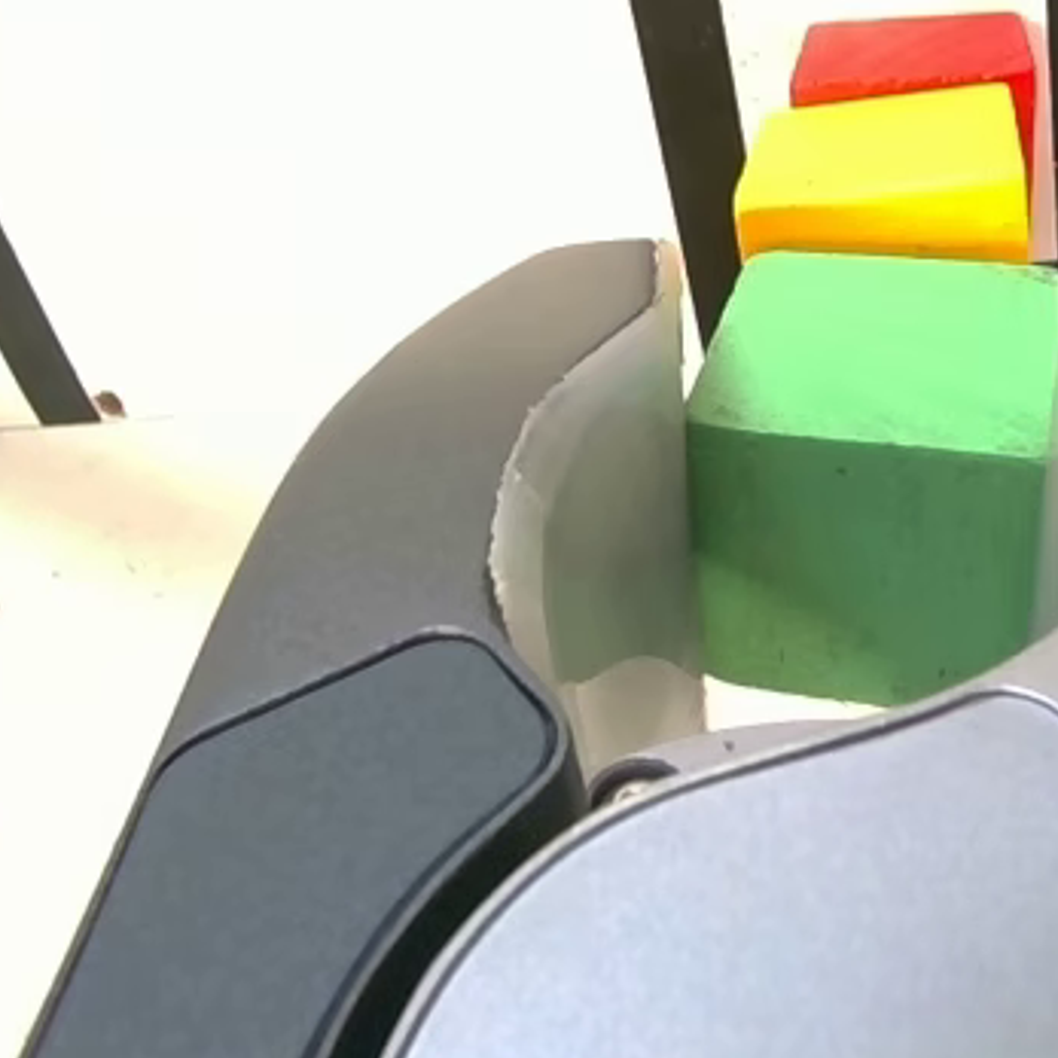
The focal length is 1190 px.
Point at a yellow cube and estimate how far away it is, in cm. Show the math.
Pixel: (913, 172)
Edge pixels: (742, 173), (1022, 173)
Span in pixels = 1022 - 742 = 280 px
Real span ~ 4.0 cm
Depth = focal length * real span / span in pixels = 1190 * 4.0 / 280 = 17.0 cm
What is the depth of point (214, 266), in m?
0.29
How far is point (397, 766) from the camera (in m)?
0.07
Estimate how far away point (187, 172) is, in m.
0.28
